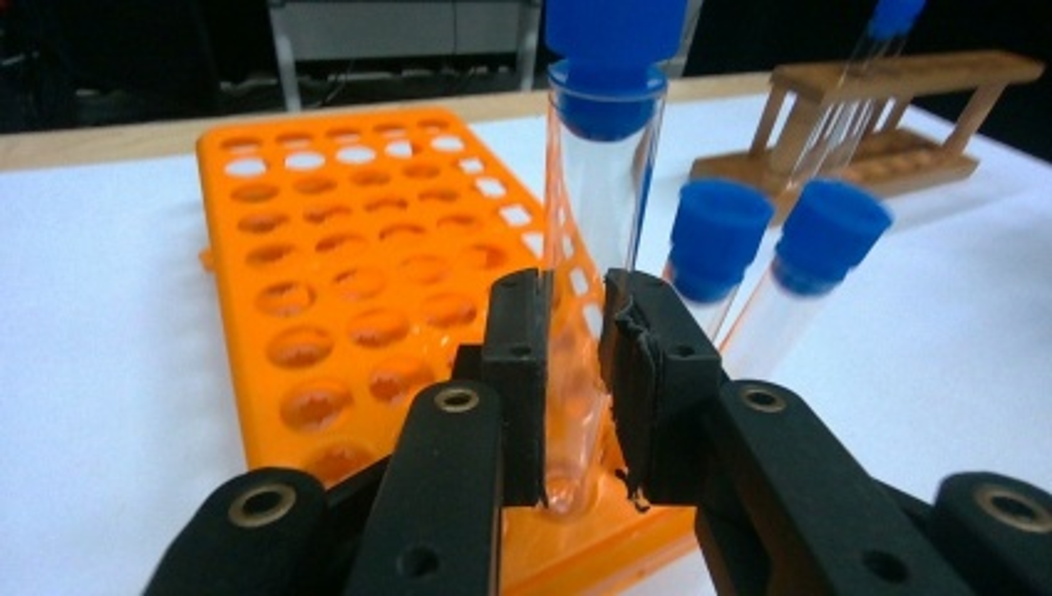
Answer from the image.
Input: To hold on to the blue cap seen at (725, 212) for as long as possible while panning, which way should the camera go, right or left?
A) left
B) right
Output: B
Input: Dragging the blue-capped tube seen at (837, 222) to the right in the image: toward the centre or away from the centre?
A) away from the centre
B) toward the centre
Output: A
